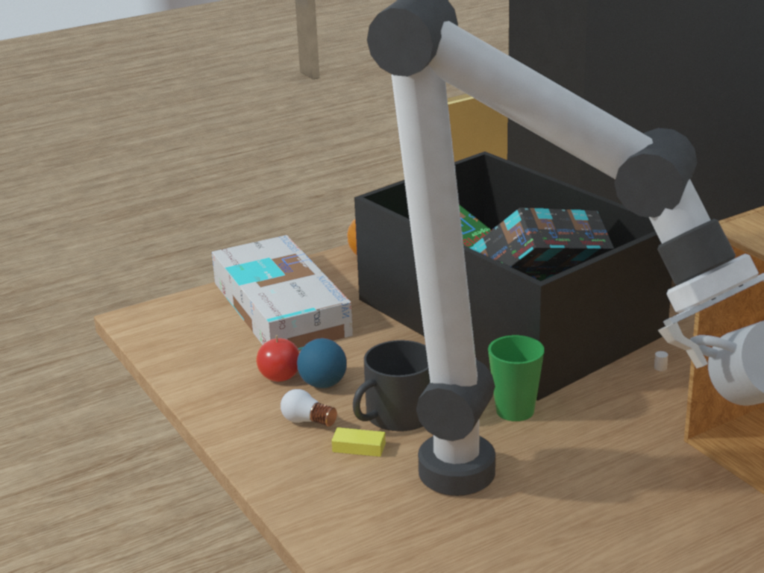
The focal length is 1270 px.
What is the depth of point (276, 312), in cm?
179.2
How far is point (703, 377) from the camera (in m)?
1.540
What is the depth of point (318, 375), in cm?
167.9
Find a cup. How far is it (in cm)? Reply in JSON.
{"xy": [515, 375], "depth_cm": 158.7}
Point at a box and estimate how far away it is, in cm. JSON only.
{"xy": [282, 292], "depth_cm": 184.4}
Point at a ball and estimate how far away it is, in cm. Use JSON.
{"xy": [321, 363], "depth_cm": 167.5}
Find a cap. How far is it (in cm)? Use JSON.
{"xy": [661, 361], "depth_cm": 171.8}
